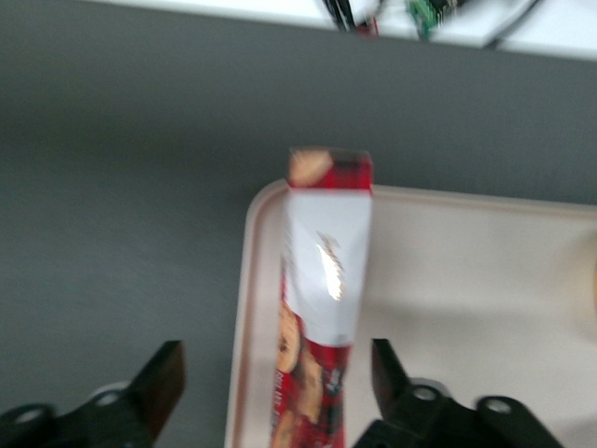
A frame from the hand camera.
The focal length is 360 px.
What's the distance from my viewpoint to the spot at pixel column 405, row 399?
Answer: Depth: 104 mm.
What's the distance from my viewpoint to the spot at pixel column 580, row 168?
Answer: Depth: 291 mm.
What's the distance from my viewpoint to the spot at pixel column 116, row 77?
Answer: Depth: 280 mm.
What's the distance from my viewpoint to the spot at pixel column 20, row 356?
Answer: Depth: 251 mm.
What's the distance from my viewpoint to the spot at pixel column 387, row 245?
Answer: Depth: 273 mm.
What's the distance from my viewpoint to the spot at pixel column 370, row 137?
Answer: Depth: 285 mm.
